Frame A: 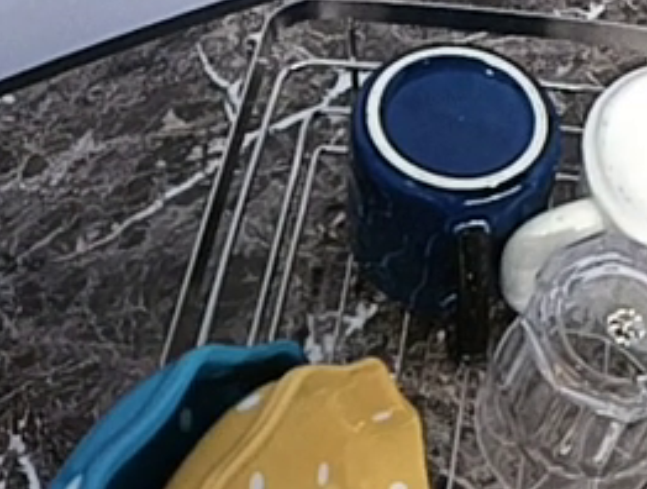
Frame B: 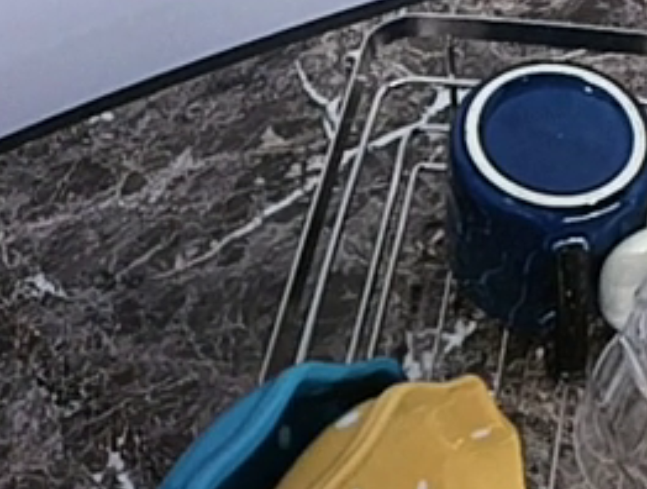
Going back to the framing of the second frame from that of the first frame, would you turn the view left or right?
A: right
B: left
B

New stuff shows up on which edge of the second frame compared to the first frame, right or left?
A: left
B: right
A

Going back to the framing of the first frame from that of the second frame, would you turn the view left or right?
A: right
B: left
A

